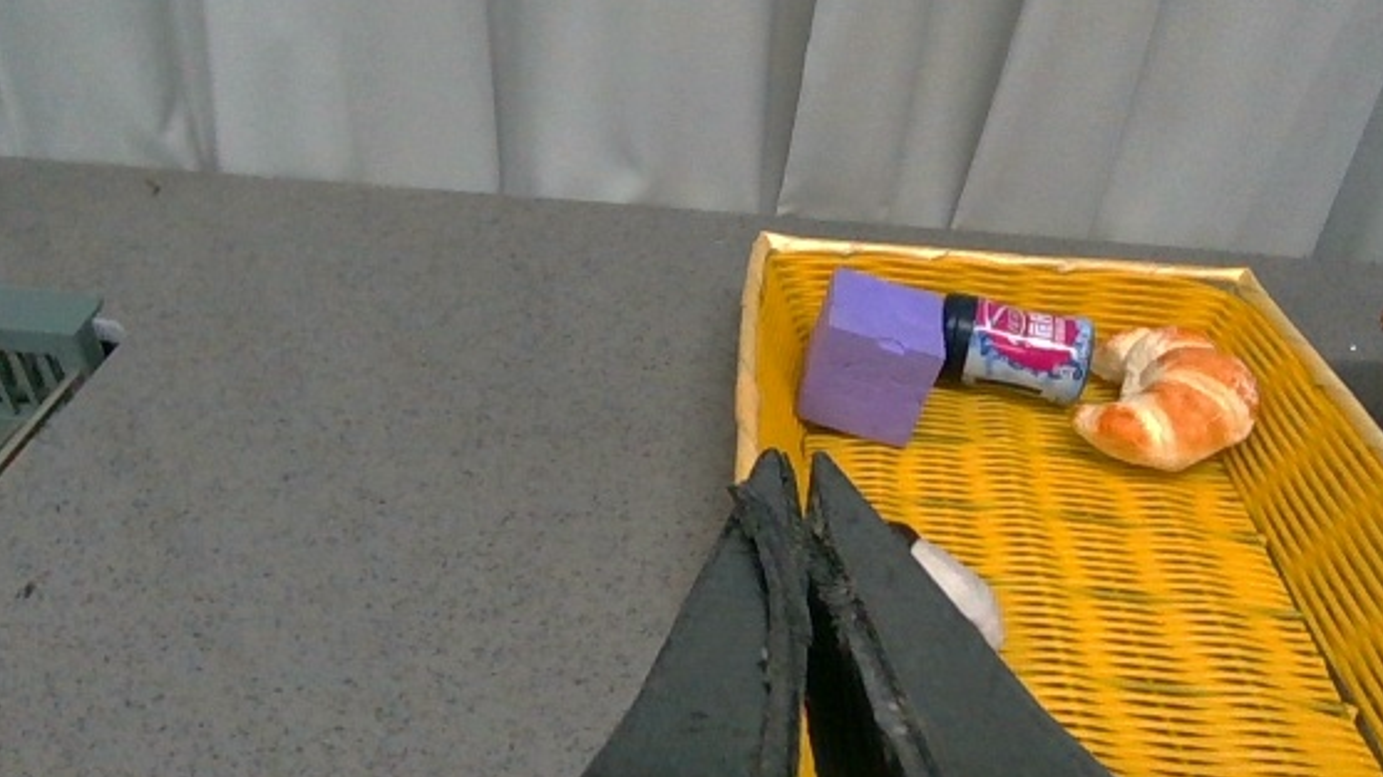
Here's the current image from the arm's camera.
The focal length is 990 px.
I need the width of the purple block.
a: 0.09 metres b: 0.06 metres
b

